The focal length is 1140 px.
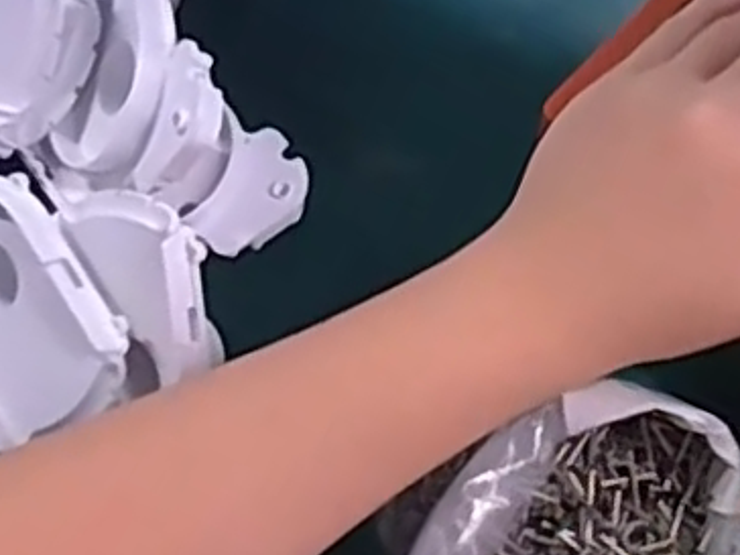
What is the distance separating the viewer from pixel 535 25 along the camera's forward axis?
0.433 m

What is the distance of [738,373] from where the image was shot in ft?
1.226

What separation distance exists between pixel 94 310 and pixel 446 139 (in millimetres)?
142

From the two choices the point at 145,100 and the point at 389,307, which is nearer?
the point at 389,307

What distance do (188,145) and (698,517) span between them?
183 mm

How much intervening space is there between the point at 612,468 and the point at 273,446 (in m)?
0.107

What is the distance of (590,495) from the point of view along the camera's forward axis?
0.332m

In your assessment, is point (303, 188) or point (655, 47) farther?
point (303, 188)

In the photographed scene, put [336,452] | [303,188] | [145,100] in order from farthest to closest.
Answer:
[303,188] > [145,100] > [336,452]

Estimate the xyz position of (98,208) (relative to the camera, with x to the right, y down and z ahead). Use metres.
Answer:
(-0.084, -0.022, 0.362)

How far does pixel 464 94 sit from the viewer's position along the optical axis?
42.7 centimetres

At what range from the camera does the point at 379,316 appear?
0.309m

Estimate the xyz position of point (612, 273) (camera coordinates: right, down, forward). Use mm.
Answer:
(64, -1, 296)

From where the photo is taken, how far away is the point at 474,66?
431 millimetres

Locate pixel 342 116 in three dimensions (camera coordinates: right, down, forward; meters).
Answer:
(-0.010, -0.058, 0.410)

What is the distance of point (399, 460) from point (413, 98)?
16.4 cm

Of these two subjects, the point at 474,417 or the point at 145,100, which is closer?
the point at 474,417

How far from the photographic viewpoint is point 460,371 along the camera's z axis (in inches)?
11.75

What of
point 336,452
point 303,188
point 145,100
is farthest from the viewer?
point 303,188

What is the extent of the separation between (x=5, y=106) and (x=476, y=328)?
176 millimetres

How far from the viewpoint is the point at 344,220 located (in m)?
0.395

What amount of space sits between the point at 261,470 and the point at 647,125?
0.438 feet

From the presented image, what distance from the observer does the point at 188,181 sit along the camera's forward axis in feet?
1.214
